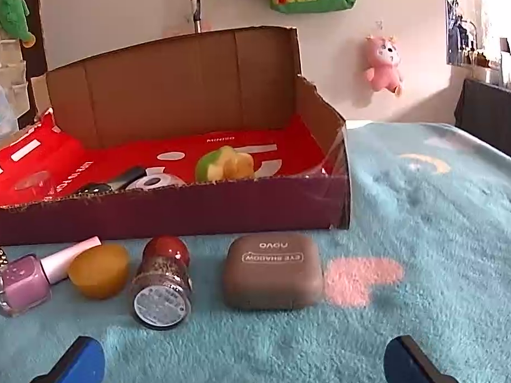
Q1. Using the small glitter bottle at (160, 286) as the anchor, say whether the brown case at (271, 271) is right or left of it in the image.
A1. Right.

Q2. Based on the image, is the brown case at (271, 271) less than 0.097m across? Reply YES or NO.
A2. YES.

Q3. With the gripper camera view in mind, would the small glitter bottle at (160, 286) be wider than 0.07m? Reply YES or NO.
A3. NO.

